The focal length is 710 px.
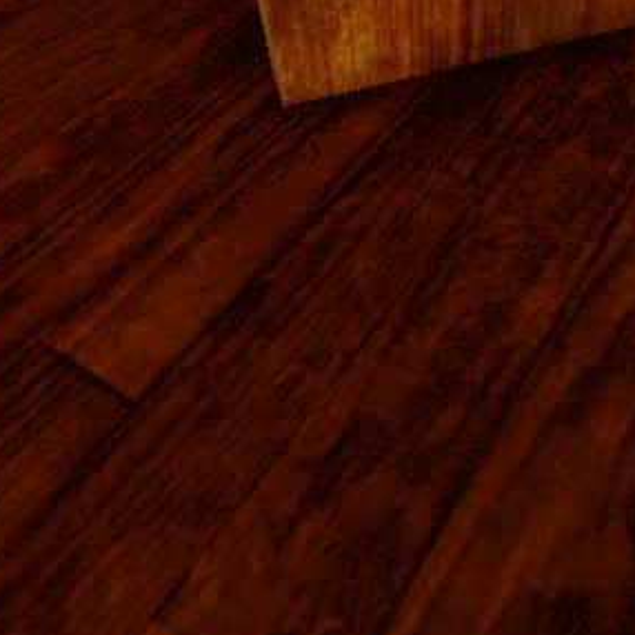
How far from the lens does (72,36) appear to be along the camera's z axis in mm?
1100

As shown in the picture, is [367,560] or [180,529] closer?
[367,560]

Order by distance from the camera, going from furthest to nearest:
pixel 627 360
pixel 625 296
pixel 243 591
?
pixel 625 296 → pixel 627 360 → pixel 243 591

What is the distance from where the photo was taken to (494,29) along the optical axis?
0.87 metres

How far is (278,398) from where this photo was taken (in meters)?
0.62

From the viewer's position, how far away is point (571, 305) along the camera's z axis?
2.11 ft

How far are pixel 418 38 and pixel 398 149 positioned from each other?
0.54 feet

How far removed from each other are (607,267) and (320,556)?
1.21ft

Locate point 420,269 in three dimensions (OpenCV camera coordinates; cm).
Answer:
(10, -5, 69)

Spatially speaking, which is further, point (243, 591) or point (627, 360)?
point (627, 360)

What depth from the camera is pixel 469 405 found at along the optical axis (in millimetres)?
594

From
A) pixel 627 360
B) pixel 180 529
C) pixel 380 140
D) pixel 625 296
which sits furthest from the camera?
pixel 380 140

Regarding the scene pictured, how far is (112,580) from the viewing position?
545mm

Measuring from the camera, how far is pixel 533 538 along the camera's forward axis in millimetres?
522

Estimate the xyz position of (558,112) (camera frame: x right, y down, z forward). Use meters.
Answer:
(0.29, -0.25, 0.82)

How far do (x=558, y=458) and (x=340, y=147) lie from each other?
0.44 meters

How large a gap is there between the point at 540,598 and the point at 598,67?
0.65 metres

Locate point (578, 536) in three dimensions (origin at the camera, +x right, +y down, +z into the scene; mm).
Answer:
(184, 151, 518)

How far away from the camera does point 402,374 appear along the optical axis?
0.62 metres

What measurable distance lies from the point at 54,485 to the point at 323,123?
512mm

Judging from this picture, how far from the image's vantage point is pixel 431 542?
53cm

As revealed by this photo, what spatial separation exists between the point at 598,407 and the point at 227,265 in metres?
0.37

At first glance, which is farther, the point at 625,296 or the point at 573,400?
the point at 625,296
